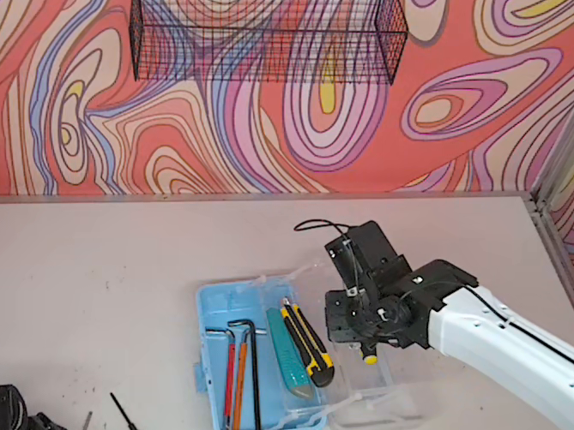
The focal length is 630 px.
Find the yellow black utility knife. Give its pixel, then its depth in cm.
(319, 362), 90.0 cm
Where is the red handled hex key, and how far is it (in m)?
(230, 361), 1.009 m
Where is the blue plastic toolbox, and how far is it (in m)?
(264, 375), 0.995 m
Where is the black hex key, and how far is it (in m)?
(256, 379), 0.976 m
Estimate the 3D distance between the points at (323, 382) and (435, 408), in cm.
19.2
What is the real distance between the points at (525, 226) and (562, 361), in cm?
78.6
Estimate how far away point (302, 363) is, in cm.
90.7
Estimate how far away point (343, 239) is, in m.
0.70
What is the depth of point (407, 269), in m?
0.68
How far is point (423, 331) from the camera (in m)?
0.61
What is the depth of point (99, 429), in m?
0.93
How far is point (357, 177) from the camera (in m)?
1.26
